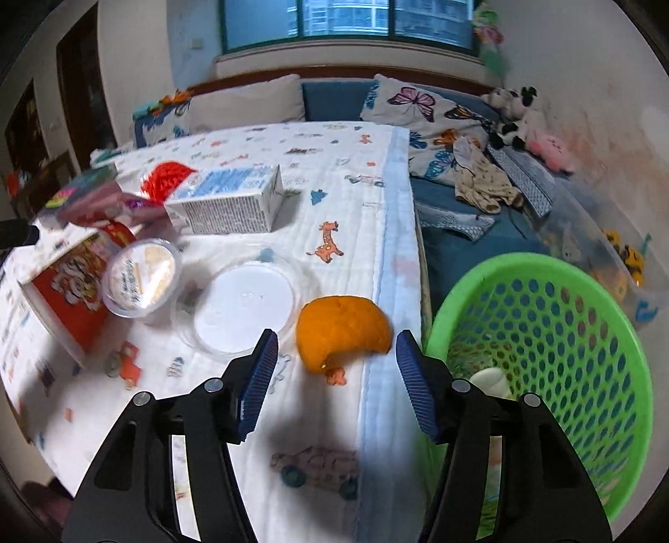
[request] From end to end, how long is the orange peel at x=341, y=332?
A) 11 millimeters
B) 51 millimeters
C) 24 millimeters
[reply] B) 51 millimeters
